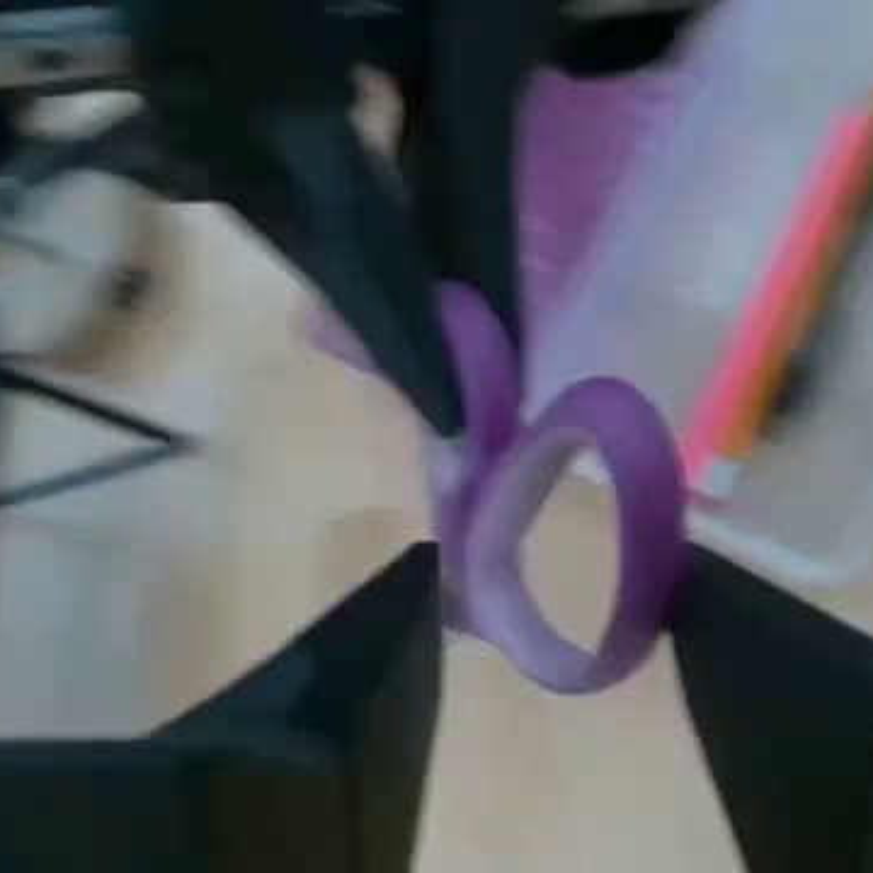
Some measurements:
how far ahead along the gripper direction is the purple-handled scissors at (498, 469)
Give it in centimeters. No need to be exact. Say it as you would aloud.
three centimetres
